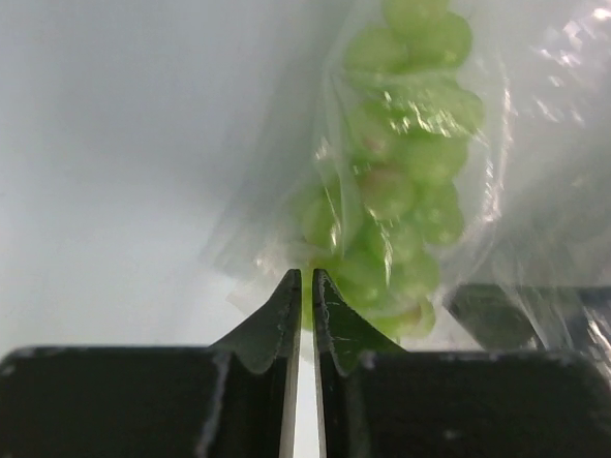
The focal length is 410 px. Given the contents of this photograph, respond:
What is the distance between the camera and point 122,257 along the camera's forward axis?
0.151 metres

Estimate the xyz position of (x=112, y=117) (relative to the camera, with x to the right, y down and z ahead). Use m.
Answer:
(-0.060, -0.035, 0.122)

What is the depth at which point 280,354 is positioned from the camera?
7.4 centimetres

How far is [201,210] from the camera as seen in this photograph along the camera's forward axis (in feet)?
0.478

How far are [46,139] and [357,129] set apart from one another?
0.322 feet

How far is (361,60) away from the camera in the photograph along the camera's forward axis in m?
0.125

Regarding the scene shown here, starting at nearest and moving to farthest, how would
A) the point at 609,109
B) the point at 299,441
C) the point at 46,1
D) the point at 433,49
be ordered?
1. the point at 46,1
2. the point at 433,49
3. the point at 609,109
4. the point at 299,441

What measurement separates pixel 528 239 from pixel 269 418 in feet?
0.550

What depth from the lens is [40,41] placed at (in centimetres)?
10.8

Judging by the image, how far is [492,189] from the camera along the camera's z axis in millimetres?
164

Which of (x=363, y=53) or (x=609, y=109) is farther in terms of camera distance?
(x=609, y=109)

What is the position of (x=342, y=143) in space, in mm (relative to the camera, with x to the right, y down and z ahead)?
(13, -30, 136)

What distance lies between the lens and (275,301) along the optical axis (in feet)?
0.358

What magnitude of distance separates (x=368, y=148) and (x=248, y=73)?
1.77 inches

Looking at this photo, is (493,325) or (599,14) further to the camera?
(493,325)

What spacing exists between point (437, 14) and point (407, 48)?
1.3cm

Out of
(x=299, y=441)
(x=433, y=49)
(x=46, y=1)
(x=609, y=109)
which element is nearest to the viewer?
(x=46, y=1)

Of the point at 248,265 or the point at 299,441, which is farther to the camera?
the point at 299,441

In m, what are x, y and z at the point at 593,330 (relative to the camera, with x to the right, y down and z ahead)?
(0.122, 0.043, 0.164)

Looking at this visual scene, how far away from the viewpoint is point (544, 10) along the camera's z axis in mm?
128

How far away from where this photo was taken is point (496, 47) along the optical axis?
0.132 meters

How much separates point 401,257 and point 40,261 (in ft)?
0.431
